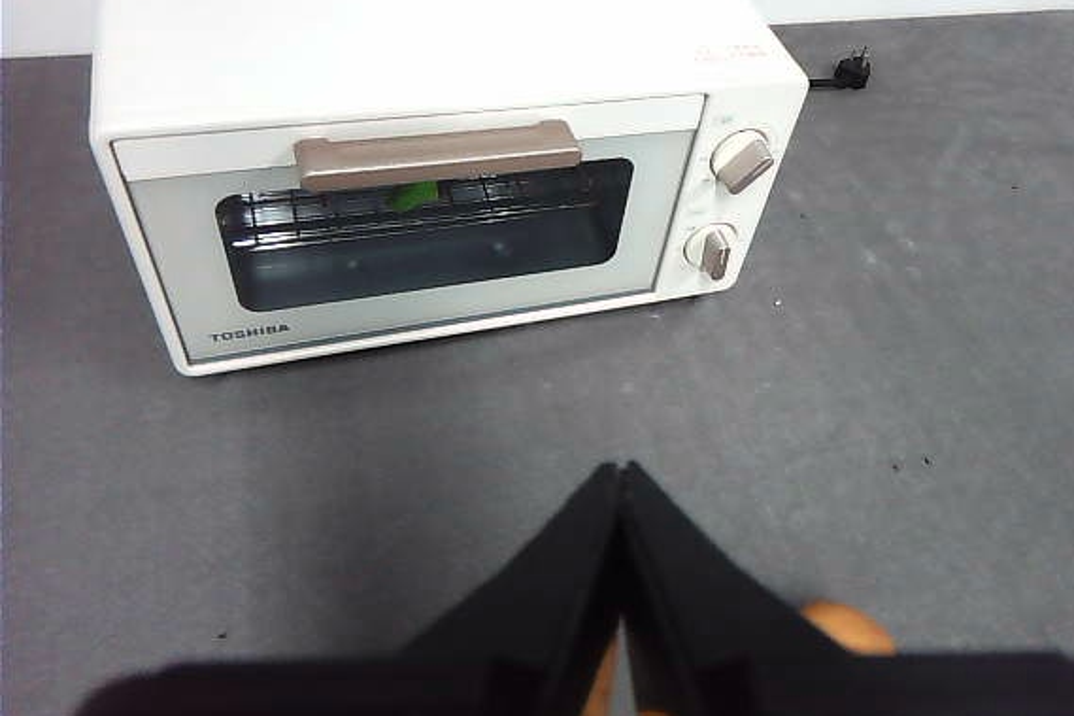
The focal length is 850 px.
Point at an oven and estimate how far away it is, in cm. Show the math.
Location: (416, 6)
Endpoints: (91, 144), (791, 134)
Apparent span = √((791 − 91)² + (144 − 134)²) = 700 px
True span ≈ 35.9 cm
Depth = focal length × true span ÷ apparent span = 850 × 35.9 ÷ 700 = 43.6 cm
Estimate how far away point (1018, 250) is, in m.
0.737
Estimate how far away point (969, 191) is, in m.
0.783
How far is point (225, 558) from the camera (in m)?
0.467
